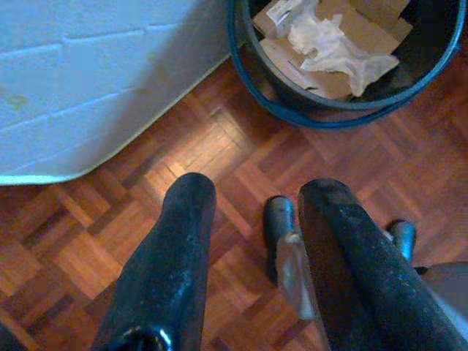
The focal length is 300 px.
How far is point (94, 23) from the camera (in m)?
0.291
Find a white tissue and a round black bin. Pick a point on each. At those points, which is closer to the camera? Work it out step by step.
White tissue: pixel (320, 39), depth ~ 49.9 cm
Round black bin: pixel (439, 40), depth ~ 39.8 cm
Compare the depths: 39.8 < 49.9
Answer: round black bin
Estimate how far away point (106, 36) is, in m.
0.319
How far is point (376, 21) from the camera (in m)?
0.482
